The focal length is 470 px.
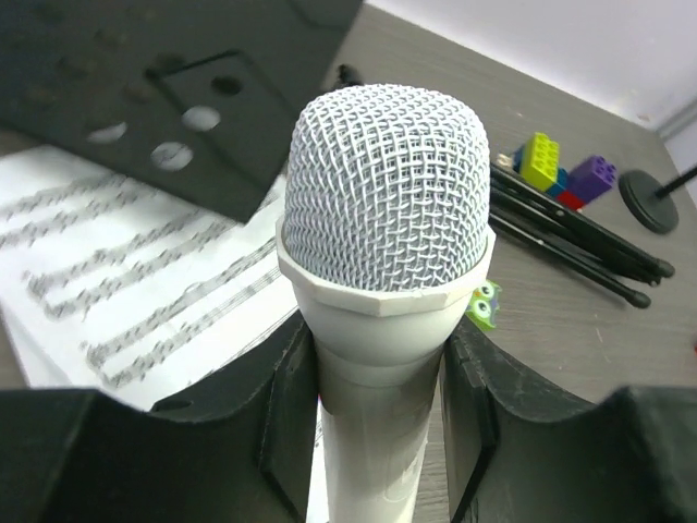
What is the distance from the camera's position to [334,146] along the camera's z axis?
83 mm

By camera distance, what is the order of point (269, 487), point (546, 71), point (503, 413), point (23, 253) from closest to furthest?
point (503, 413) < point (269, 487) < point (23, 253) < point (546, 71)

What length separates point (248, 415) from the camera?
0.078 meters

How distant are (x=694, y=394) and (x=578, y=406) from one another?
4.2 cm

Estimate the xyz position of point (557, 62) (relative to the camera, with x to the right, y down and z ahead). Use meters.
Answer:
(0.333, -0.317, 0.724)

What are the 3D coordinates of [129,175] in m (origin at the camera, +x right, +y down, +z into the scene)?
(-0.129, -0.051, 0.289)

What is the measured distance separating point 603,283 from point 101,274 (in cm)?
48.0

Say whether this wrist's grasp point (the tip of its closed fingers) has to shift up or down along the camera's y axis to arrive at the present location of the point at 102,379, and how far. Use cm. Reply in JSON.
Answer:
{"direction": "down", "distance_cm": 4.8}

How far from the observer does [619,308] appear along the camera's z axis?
52.6cm

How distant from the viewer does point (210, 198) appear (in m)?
0.291

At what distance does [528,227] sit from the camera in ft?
1.600

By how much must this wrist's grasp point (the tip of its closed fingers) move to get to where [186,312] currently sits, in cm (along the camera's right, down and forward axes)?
(-11.5, 1.4, 16.7)

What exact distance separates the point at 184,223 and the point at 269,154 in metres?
0.084

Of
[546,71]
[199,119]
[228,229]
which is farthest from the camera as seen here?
[546,71]

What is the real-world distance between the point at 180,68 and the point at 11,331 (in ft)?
0.665

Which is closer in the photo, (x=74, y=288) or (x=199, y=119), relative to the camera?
(x=74, y=288)

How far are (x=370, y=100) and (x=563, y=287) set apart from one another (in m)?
0.478

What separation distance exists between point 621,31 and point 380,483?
0.796m

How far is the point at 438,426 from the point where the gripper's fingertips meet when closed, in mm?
240

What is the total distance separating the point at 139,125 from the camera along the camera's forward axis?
0.306m

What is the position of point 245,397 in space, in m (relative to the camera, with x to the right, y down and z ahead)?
(-0.017, 0.023, 0.081)

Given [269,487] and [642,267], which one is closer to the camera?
[269,487]

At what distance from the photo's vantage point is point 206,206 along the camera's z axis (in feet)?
0.946

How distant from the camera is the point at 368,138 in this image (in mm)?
82

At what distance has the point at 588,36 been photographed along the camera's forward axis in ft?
2.252

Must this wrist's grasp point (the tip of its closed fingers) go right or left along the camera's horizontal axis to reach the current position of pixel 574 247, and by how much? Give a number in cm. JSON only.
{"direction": "right", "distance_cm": 24.1}

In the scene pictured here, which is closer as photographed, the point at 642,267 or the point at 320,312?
the point at 320,312
